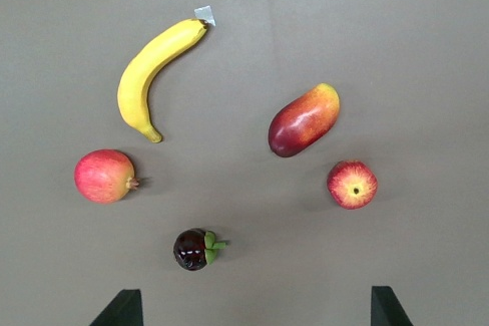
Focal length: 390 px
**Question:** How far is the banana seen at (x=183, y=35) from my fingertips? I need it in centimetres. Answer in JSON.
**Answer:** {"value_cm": 43.8}

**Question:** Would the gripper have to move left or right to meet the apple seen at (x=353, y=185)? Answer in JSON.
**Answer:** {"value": "right"}

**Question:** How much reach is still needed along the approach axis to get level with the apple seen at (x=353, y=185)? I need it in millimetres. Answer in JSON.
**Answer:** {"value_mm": 372}

